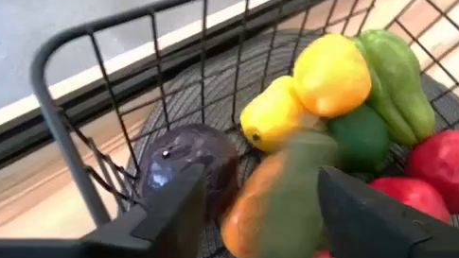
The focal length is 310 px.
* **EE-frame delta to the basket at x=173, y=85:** 6.6 cm to the left, 0.0 cm up, 15.9 cm forward
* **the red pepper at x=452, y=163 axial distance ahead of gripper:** 10.1 cm
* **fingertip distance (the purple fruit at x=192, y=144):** 8.7 cm
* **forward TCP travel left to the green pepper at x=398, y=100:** 13.5 cm
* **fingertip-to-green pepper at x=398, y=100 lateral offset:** 11.4 cm to the right
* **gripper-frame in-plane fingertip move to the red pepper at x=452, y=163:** 14.4 cm to the right, 4.4 cm down
